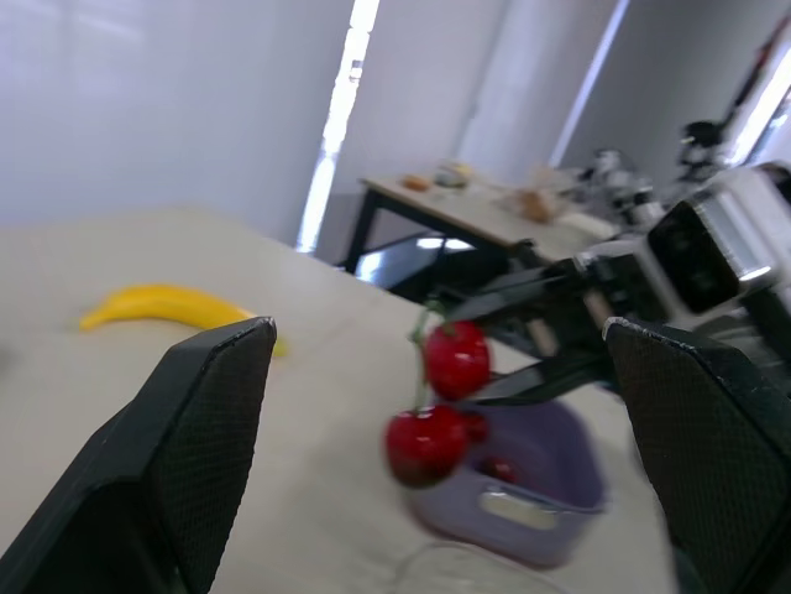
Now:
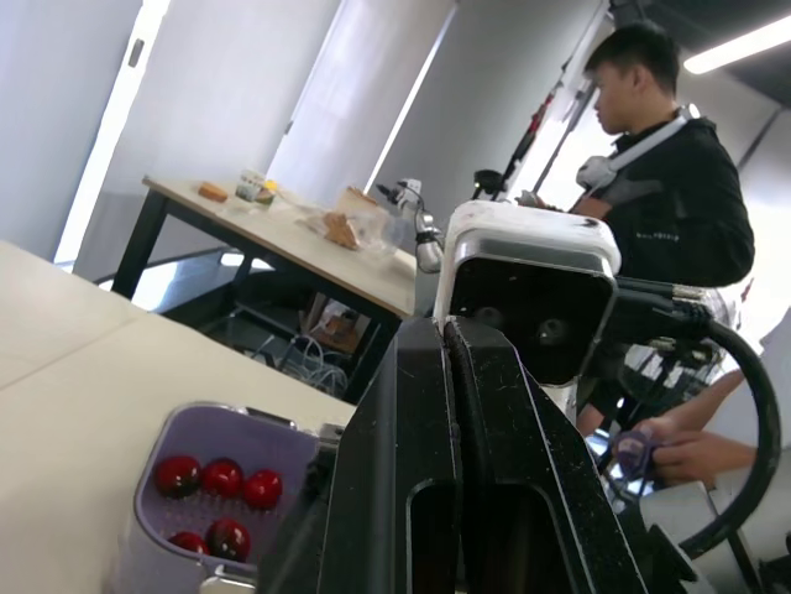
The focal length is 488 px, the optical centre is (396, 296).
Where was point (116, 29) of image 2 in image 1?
[334, 54]
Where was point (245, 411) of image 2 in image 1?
hidden
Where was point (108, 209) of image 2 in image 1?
[332, 209]
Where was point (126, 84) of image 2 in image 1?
[343, 98]
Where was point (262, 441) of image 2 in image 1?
hidden
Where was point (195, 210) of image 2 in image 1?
[402, 202]
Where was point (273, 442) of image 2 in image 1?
hidden
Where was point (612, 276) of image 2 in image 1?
out of view
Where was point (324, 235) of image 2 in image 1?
[518, 212]
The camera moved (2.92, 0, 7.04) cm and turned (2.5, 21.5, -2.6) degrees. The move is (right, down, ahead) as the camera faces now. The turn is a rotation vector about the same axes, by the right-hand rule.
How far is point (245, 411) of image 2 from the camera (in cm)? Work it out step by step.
In image 1: hidden, so can't triangulate
Depth by eye ~ 38.1 cm
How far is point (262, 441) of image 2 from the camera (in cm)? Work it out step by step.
In image 1: hidden, so can't triangulate
Depth by eye ~ 38.8 cm
